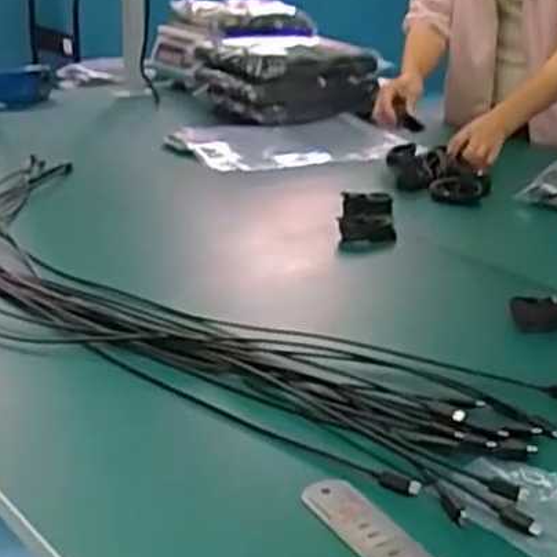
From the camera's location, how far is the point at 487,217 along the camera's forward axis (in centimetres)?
117.7

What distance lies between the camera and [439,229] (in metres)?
1.117

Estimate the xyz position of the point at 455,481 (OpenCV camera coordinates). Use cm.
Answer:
(12.0, 13.8, 56.2)

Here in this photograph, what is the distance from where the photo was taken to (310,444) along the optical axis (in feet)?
1.986

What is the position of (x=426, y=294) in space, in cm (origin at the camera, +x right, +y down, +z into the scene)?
(15.6, 1.7, 88.1)

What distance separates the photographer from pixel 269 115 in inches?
63.56

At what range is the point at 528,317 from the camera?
828 mm

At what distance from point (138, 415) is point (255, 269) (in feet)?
1.120

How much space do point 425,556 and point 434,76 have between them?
141.8 centimetres

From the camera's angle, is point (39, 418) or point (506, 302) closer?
point (39, 418)

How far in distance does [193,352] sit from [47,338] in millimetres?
130

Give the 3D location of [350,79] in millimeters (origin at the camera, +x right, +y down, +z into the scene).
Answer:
(142, -389, 1666)

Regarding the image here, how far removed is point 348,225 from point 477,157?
36.9 cm

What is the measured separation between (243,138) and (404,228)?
1.840 feet

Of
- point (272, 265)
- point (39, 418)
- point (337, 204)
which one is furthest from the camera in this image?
point (337, 204)

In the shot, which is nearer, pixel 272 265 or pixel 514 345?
pixel 514 345

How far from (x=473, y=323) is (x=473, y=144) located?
0.590 metres

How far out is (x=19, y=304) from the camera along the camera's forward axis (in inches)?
31.60

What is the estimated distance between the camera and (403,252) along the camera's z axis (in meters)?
1.007

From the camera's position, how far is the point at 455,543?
1.667 feet

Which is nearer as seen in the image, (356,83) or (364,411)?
(364,411)

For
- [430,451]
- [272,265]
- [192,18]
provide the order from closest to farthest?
[430,451] < [272,265] < [192,18]

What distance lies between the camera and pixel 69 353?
72.1 cm
